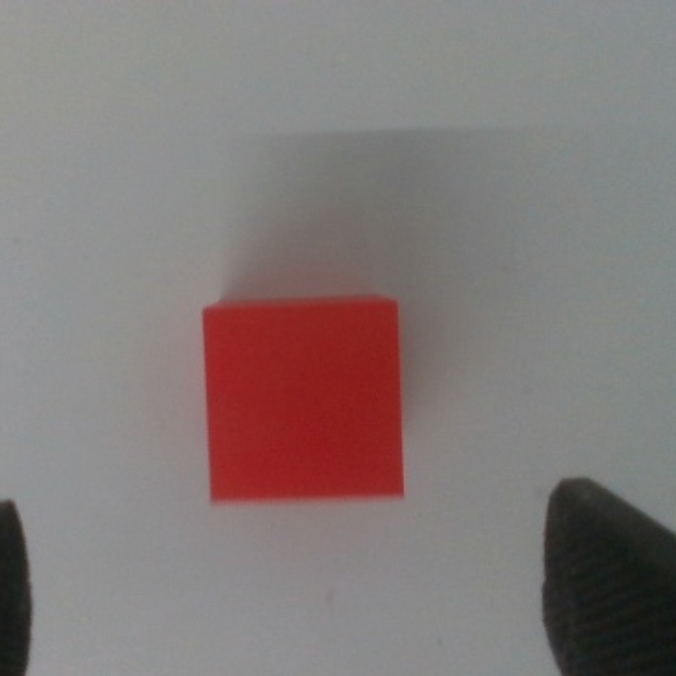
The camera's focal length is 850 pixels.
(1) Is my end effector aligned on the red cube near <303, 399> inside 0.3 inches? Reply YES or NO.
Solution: NO
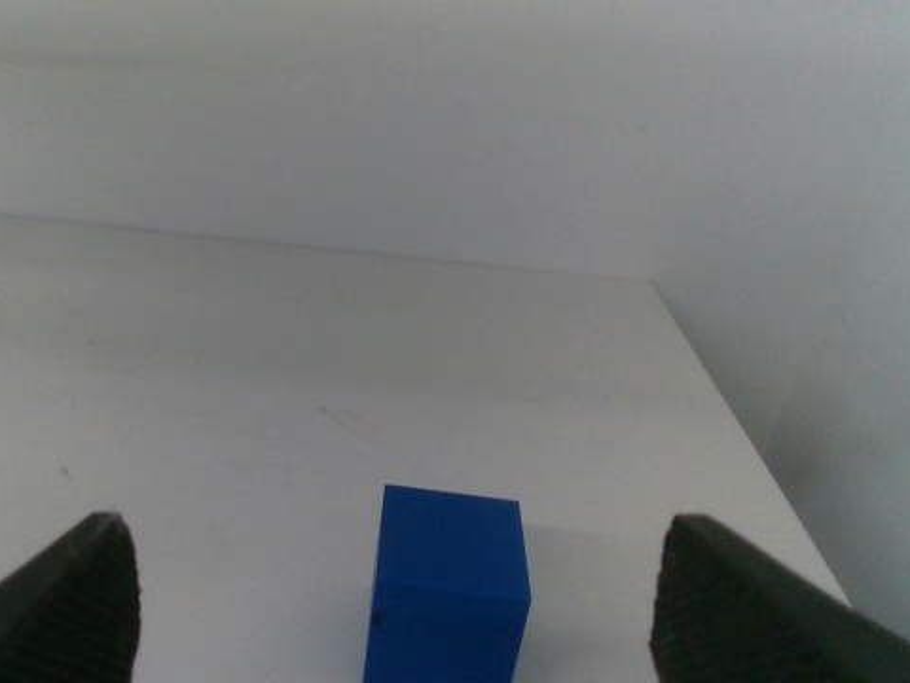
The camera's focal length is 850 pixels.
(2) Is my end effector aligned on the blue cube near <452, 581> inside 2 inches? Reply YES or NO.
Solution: NO
